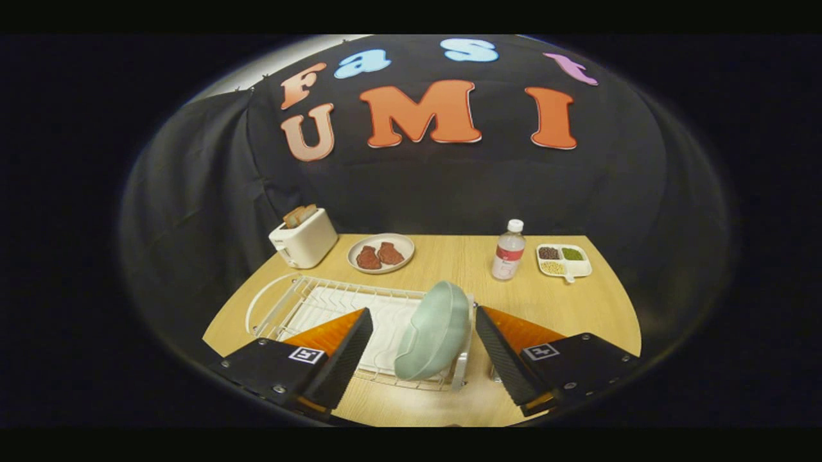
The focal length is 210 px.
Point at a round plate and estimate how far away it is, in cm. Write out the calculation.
Pixel: (403, 244)
Opposite edges: (348, 260), (414, 247)
Size in the image = √((414 - 348)² + (260 - 247)²) = 67 px
Actual size ≈ 21.8 cm
Distance = focal length · actual size / size in the image = 210 · 21.8 / 67 = 68.3 cm
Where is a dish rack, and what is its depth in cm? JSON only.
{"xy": [318, 299], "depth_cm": 47.9}
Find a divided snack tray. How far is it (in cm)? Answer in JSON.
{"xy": [578, 267], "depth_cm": 45.1}
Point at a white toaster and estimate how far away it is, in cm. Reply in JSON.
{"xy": [304, 242], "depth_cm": 55.6}
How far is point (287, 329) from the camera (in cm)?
38.4
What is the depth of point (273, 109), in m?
0.54
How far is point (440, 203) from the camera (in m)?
0.68
